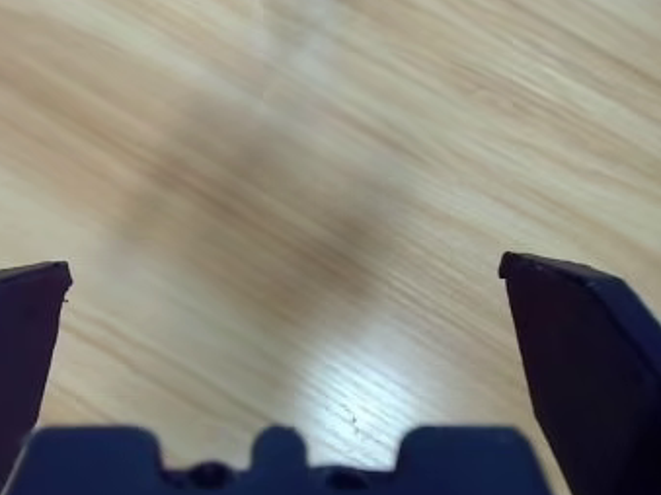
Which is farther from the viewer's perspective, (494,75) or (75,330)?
(494,75)

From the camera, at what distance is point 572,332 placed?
0.098 metres

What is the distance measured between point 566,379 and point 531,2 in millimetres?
235

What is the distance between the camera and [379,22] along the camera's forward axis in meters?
0.280

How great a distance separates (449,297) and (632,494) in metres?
0.188

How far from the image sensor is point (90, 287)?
0.259 m

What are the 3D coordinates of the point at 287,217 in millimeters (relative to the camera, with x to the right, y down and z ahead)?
(-20, -14, 268)

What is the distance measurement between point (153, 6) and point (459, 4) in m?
0.142

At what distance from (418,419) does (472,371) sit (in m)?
0.033

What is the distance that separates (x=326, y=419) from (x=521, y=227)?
125mm

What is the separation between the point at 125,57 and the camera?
0.271 metres

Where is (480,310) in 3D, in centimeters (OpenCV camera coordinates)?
(6.8, 2.9, 26.9)

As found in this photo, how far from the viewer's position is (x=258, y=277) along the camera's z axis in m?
0.265

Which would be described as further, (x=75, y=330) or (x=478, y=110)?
(x=478, y=110)

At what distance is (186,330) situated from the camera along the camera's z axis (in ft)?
0.853

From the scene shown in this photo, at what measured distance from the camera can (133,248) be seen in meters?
0.262

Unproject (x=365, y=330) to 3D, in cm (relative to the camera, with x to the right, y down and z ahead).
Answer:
(1.6, 3.8, 26.5)

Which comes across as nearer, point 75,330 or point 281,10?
point 75,330

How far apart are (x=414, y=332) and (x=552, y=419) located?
16.5 cm

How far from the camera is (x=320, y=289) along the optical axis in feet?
0.872

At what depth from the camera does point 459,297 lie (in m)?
0.269
